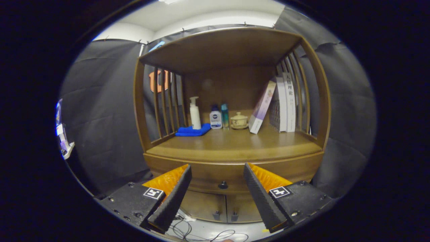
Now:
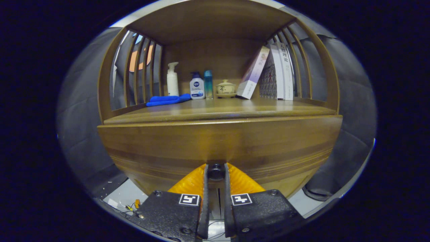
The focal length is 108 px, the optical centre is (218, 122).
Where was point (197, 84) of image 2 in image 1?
[215, 116]
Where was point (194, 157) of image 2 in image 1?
[211, 180]
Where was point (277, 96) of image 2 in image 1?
[280, 130]
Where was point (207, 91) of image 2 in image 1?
[224, 122]
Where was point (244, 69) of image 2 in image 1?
[254, 101]
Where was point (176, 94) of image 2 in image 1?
[199, 126]
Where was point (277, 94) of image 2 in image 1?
[280, 128]
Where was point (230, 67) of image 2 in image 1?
[243, 98]
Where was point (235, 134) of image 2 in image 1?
[234, 171]
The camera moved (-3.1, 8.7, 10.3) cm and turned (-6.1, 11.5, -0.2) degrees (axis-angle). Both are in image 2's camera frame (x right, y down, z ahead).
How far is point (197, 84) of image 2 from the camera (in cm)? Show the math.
Match in image 1: (215, 116)
Lens distortion: too large to triangulate
Estimated depth: about 41.8 cm
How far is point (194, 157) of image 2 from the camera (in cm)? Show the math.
Match in image 1: (211, 180)
Lens distortion: too large to triangulate
Estimated depth: about 14.5 cm
